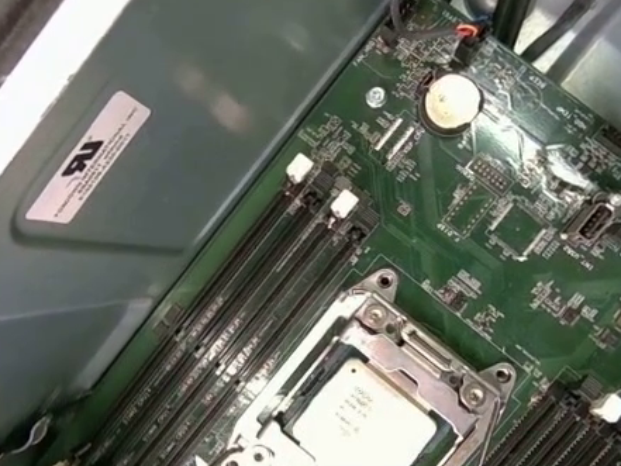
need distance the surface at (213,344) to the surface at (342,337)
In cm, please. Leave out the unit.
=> 5.1
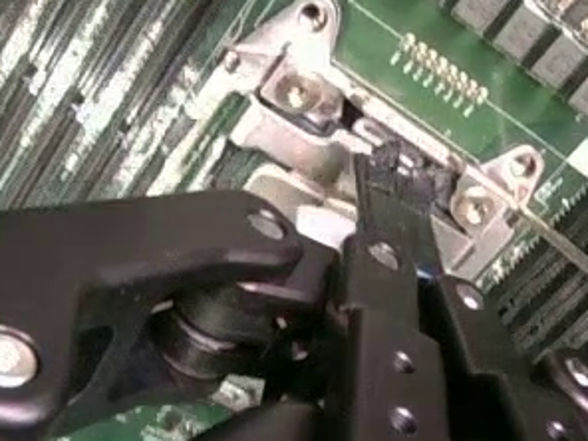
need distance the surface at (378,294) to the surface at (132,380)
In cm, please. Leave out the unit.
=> 3.6
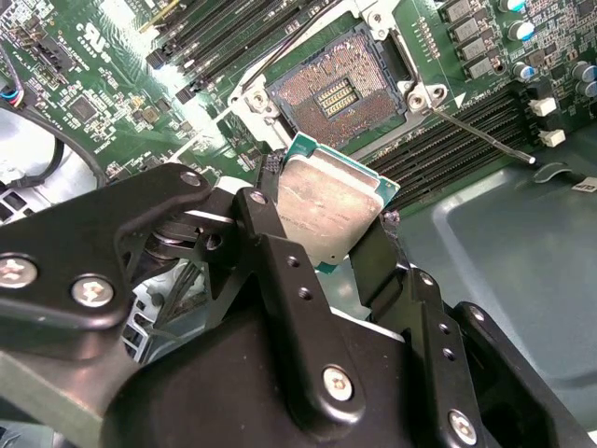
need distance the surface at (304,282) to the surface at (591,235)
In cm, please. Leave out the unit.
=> 15.6
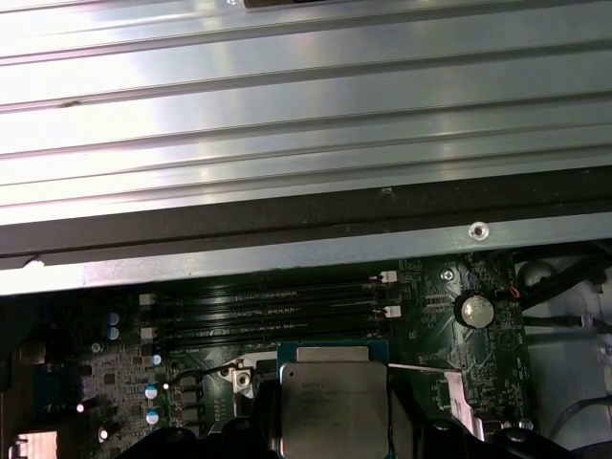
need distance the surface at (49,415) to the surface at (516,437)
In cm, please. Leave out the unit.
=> 25.7
